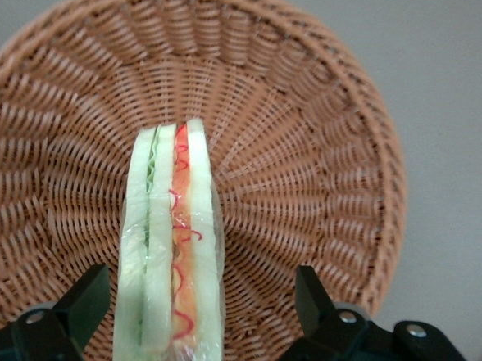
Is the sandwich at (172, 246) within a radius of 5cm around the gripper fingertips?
Yes.
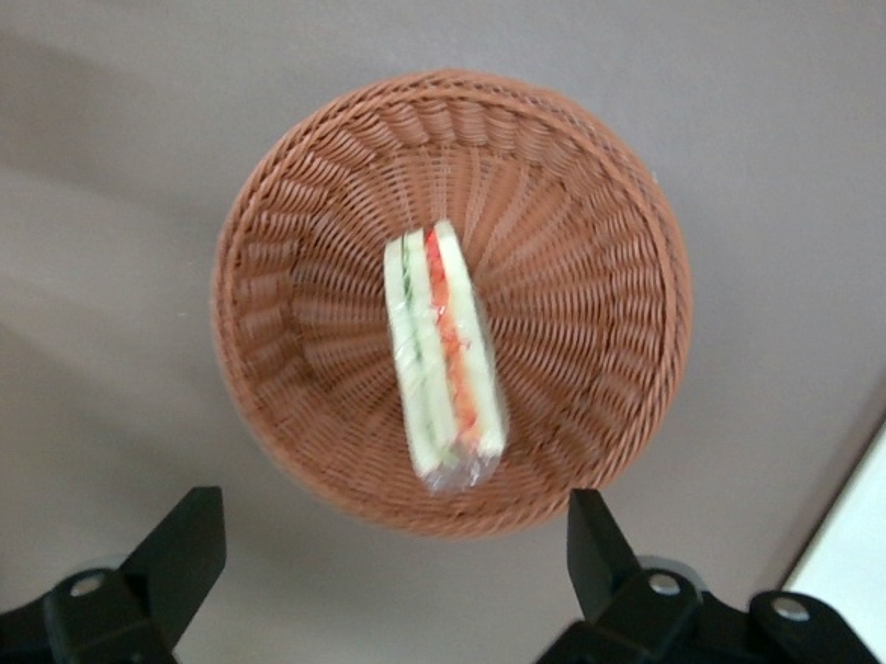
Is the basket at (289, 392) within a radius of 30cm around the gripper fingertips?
Yes.
